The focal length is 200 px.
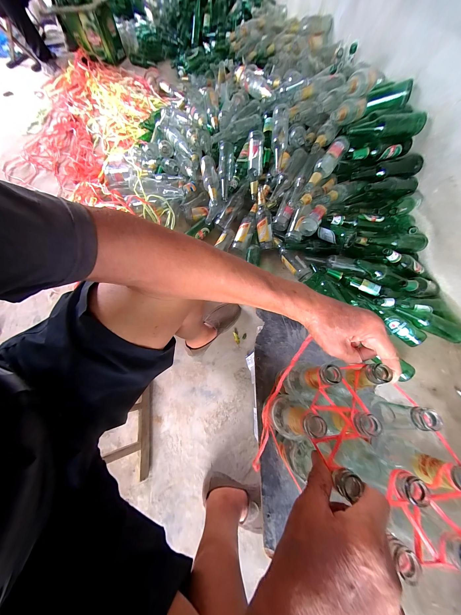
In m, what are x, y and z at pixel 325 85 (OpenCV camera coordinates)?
(0.406, -0.951, 0.840)

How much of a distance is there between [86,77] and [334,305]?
107.22 inches

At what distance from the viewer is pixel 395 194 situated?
2.632 ft

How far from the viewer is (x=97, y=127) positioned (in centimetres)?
150.9

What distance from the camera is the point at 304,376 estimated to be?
1.081 ft

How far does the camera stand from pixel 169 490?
2.027ft

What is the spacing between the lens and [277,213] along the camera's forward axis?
0.902 metres

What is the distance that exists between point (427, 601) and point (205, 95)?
6.934 ft

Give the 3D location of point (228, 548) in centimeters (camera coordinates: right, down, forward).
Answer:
(-0.3, 44.5, 36.2)

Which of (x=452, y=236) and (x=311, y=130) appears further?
(x=311, y=130)

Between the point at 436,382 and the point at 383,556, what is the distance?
872 mm

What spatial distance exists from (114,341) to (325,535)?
1.063 ft

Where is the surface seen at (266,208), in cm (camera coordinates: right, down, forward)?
(16.6, -46.0, 91.1)

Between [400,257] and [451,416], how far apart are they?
1.976 feet

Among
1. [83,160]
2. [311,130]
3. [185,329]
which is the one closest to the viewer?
[185,329]

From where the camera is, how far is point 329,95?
759 millimetres

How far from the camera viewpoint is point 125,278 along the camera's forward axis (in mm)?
223

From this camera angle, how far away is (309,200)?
76.8 cm

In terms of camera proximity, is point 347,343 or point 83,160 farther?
point 83,160

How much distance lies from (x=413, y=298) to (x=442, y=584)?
869 mm

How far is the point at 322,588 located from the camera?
15.3cm

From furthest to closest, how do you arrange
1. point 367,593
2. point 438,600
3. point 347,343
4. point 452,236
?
point 452,236
point 438,600
point 347,343
point 367,593

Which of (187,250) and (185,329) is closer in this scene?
(187,250)
